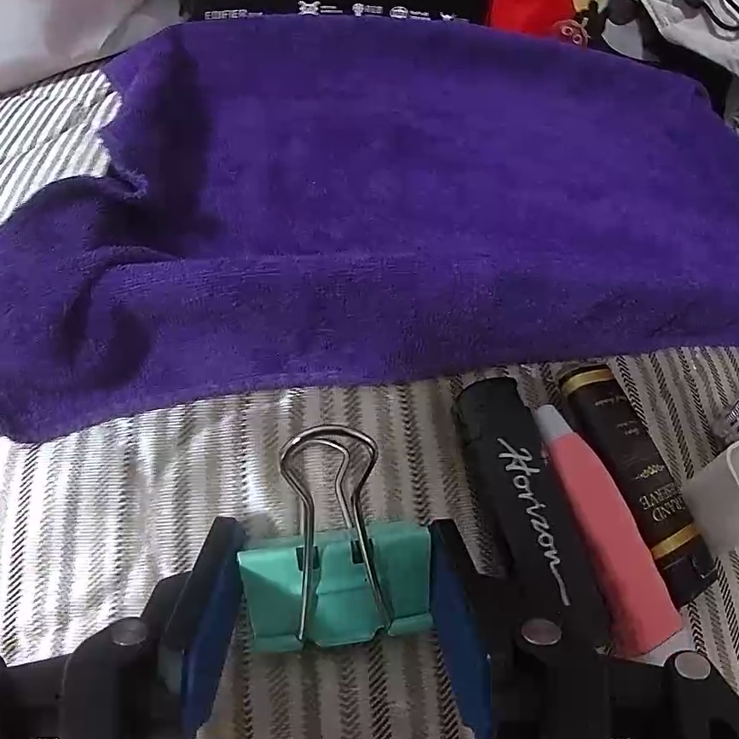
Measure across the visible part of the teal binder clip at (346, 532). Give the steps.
Actual size ≈ 3.8 cm
Edge pixels: (243, 548), (411, 523)
Size in the image = √((411 - 243)² + (548 - 523)²) = 170 px
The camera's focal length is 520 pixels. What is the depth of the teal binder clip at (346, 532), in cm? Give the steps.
Distance = focal length × actual size / size in the image = 520 × 3.8 / 170 = 11.6 cm
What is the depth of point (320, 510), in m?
0.13
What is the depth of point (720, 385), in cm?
16.1
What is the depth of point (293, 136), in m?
0.21
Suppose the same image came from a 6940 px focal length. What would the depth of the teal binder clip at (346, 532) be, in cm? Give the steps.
Distance = focal length × actual size / size in the image = 6940 × 3.8 / 170 = 155.1 cm
